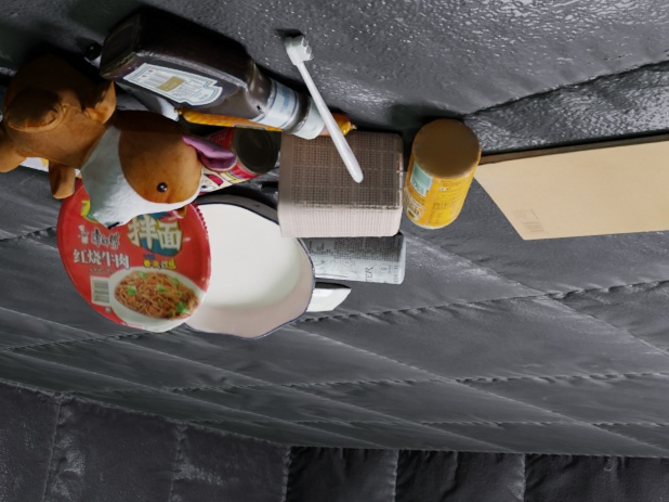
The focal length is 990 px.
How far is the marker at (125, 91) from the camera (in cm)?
87.0
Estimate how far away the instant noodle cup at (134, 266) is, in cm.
109.7
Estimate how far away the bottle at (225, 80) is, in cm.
81.1
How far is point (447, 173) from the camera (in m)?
0.886
